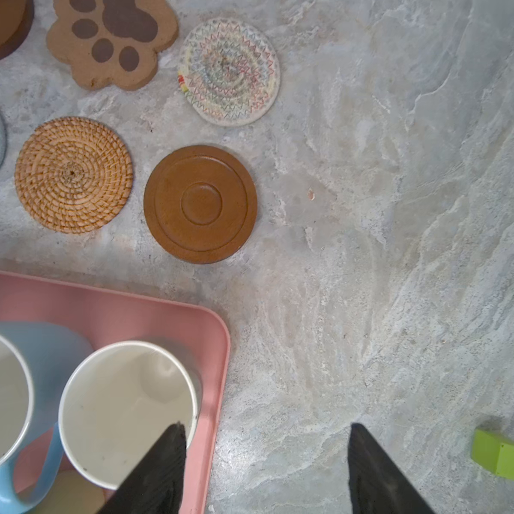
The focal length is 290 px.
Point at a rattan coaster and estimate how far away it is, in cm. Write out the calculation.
Location: (73, 168)
Edges: (15, 175), (132, 175)
Size in the image = 132 - 15 = 117 px
Physical size ≈ 10.7 cm
Distance from the camera = focal length × physical size / size in the image = 290 × 10.7 / 117 = 26.5 cm
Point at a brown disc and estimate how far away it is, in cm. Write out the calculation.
Location: (198, 195)
Edges: (200, 145), (200, 263)
Size in the image = 263 - 145 = 118 px
Physical size ≈ 10.9 cm
Distance from the camera = focal length × physical size / size in the image = 290 × 10.9 / 118 = 26.8 cm
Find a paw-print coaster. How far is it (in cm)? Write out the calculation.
Location: (107, 38)
Edges: (47, 45), (170, 45)
Size in the image = 170 - 47 = 123 px
Physical size ≈ 11.7 cm
Distance from the camera = focal length × physical size / size in the image = 290 × 11.7 / 123 = 27.6 cm
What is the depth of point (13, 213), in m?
0.275
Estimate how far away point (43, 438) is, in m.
0.263
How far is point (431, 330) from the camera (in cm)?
30.6
